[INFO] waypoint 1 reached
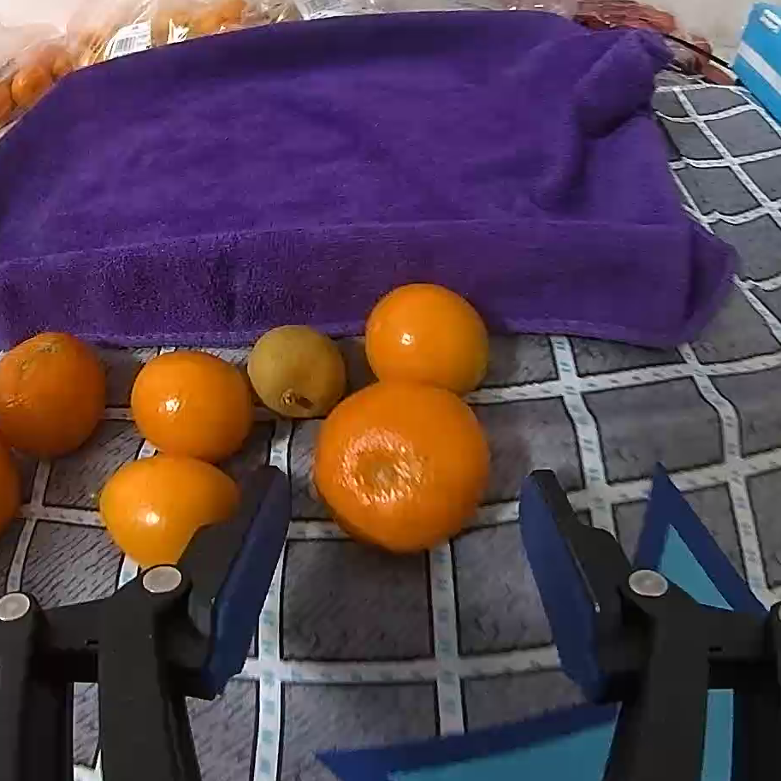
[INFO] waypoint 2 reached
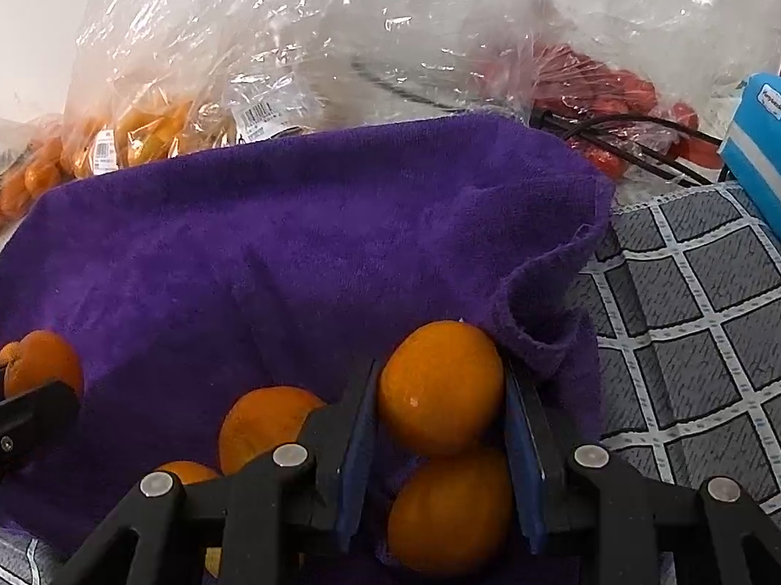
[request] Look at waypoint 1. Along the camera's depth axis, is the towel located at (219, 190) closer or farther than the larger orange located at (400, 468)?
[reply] farther
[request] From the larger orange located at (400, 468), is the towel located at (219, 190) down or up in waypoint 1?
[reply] up
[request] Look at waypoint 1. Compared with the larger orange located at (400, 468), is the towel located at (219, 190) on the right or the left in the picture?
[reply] left
